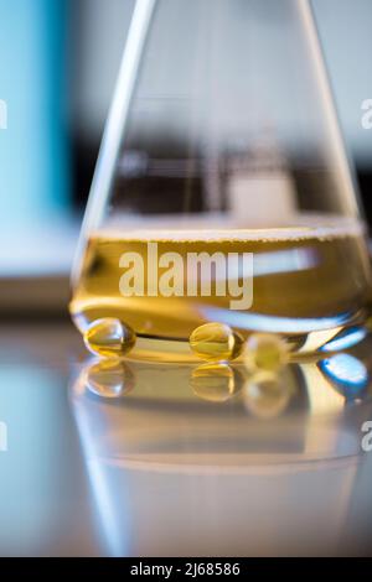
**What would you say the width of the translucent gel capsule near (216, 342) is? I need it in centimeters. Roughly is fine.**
1 cm

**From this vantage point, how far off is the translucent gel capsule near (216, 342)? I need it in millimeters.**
347 mm

